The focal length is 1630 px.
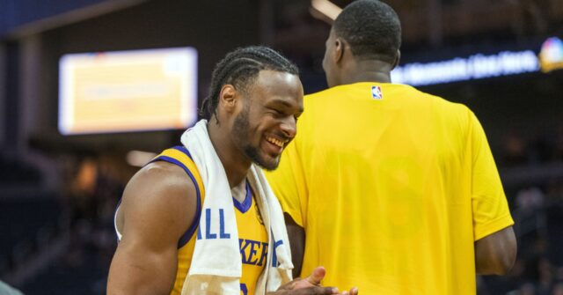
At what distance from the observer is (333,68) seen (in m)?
6.31

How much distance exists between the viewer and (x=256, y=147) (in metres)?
5.09

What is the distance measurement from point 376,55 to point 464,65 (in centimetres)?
1849

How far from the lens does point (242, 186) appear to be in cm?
546

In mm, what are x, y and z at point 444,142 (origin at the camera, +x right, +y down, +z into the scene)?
(594, -19, 5926)

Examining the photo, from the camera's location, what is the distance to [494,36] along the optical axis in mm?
27328

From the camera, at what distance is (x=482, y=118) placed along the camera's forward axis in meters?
33.6

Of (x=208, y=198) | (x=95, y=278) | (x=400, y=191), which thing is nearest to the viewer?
(x=208, y=198)

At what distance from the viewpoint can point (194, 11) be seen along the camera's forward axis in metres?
38.2

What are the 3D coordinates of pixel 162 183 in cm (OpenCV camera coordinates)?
(-34, 10, 468)

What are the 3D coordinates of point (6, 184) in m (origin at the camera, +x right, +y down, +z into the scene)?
(-6.32, 0.85, 37.44)

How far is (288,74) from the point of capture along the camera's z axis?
17.0 feet

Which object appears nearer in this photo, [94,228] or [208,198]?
[208,198]

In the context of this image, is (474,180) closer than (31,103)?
Yes

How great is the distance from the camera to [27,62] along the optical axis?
38219 millimetres

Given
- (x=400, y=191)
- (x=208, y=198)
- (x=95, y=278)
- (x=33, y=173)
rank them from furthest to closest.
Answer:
1. (x=33, y=173)
2. (x=95, y=278)
3. (x=400, y=191)
4. (x=208, y=198)

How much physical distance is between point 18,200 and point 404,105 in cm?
3175

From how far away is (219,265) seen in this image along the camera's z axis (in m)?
4.77

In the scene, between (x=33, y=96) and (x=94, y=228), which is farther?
(x=33, y=96)

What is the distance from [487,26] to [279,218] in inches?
906

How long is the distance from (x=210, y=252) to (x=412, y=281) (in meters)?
1.15

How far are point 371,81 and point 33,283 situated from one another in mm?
25335

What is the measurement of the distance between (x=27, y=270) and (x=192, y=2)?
8.66 meters
